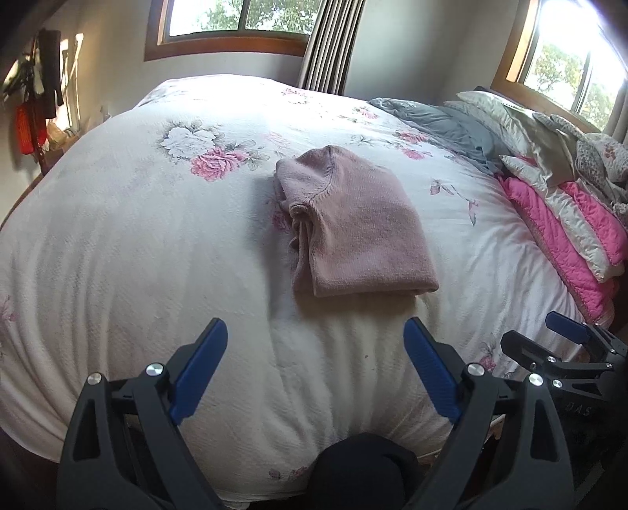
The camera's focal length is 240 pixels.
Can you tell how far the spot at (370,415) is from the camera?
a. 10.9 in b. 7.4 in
a
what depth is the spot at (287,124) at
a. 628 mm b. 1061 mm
a
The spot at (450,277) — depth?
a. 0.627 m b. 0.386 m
b
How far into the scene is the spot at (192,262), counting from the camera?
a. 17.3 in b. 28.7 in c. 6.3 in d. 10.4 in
d
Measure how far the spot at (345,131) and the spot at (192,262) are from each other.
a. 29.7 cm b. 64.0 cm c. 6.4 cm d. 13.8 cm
b
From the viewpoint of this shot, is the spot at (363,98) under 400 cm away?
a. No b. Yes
b
